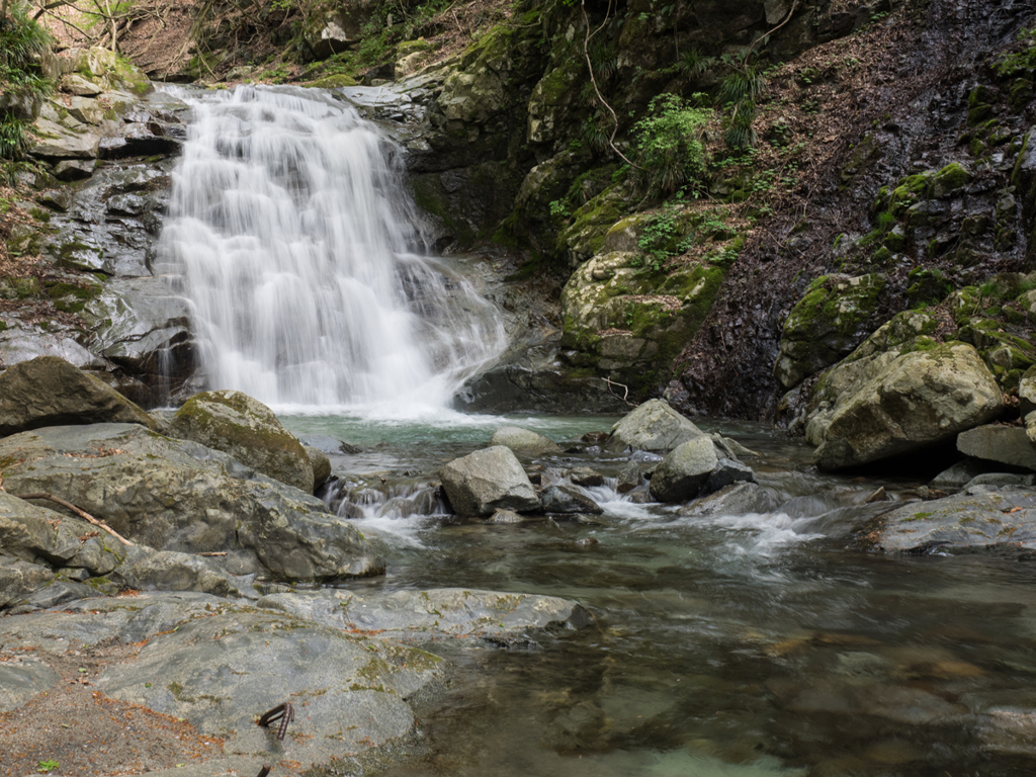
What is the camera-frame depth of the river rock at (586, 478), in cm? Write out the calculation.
Edge pixels: (569, 477), (603, 477)
Real span across the line of sight ≈ 34.9 cm
Span in the image = 603 - 569 = 34 px
Focal length ≈ 640 px
Depth = focal length × real span / span in the image = 640 × 34.9 / 34 = 656.9 cm
